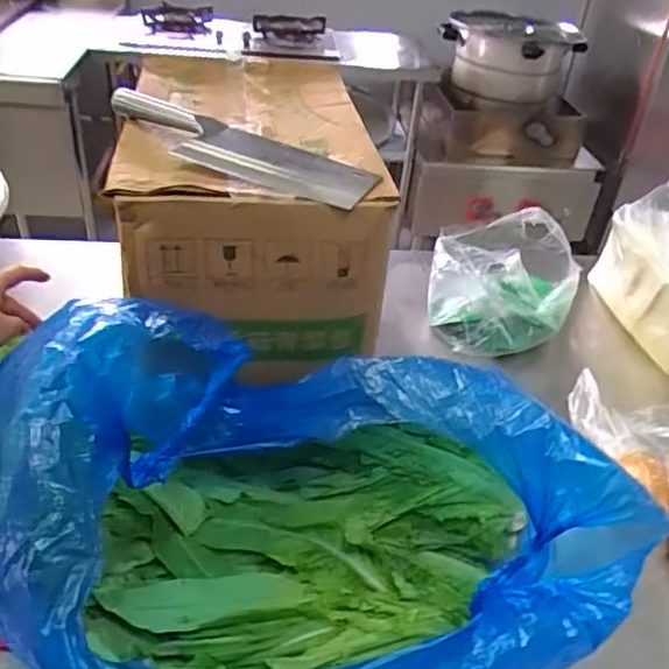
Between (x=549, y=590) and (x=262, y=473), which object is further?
(x=262, y=473)

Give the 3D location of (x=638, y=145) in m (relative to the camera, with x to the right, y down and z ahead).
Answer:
(1.145, -0.714, 2.497)

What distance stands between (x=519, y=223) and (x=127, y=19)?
79.66 inches

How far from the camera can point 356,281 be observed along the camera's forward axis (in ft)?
2.155

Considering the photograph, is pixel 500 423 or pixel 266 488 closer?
pixel 500 423

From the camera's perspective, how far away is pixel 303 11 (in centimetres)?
253.0

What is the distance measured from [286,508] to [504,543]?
220 mm

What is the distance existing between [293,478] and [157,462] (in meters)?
0.181

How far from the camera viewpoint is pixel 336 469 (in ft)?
2.158

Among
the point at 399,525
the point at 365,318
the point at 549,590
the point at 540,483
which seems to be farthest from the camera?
the point at 365,318

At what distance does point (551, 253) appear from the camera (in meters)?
1.126

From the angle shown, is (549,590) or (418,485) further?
(418,485)

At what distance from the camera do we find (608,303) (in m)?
1.115

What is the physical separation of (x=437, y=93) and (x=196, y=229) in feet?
6.964

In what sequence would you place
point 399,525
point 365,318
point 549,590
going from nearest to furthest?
1. point 549,590
2. point 399,525
3. point 365,318

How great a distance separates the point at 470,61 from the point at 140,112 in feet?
6.429

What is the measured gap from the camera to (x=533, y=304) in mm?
1042

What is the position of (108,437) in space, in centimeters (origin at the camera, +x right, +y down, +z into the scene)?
(-13.9, 6.4, 40.8)

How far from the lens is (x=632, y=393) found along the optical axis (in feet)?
3.458

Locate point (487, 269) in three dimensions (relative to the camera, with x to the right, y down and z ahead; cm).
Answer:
(23.7, -10.0, 102.3)

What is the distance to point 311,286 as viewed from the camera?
0.658 m

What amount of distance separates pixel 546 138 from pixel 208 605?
7.548 feet

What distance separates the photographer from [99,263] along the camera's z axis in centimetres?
119.0
